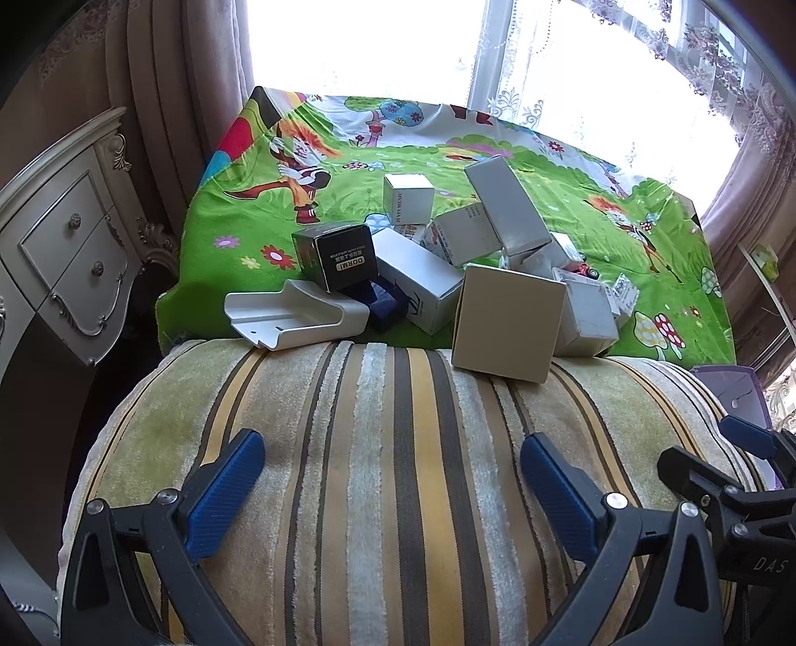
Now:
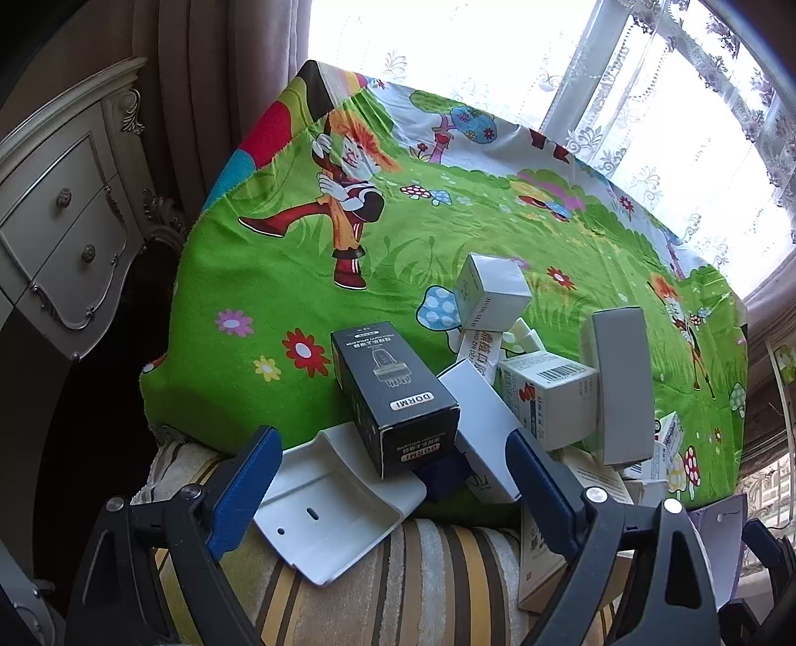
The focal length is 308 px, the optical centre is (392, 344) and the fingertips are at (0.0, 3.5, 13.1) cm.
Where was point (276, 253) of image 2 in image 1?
[253, 206]
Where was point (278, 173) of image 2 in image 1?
[247, 164]
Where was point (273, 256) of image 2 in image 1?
[251, 208]
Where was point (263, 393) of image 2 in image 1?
[248, 274]
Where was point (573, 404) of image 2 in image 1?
[468, 226]
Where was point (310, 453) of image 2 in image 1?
[281, 301]
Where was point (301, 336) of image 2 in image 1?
[274, 249]
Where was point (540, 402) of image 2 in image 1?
[441, 231]
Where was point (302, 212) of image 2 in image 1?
[268, 186]
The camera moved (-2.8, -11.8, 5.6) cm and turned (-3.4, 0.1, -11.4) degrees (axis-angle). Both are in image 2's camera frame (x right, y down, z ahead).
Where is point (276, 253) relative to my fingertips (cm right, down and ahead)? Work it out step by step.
In image 1: (253, 206)
Lens distortion: too large to triangulate
Depth by eye ≈ 20.9 cm
Right of the camera ≈ -8.5 cm
Down from the camera ≈ -6.7 cm
From the fingertips = (right, down, depth) - fingertips = (-8.5, -6.7, 20.9) - (0.0, 3.5, 13.1) = (-8.5, -10.2, 7.8) cm
Between the fingers? no
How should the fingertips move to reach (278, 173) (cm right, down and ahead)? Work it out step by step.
In image 1: (247, 164)
Lens distortion: too large to triangulate
Depth by eye ≈ 23.4 cm
Right of the camera ≈ -10.3 cm
Down from the camera ≈ -15.5 cm
From the fingertips = (right, down, depth) - fingertips = (-10.3, -15.5, 23.4) - (0.0, 3.5, 13.1) = (-10.3, -19.0, 10.3) cm
Between the fingers? no
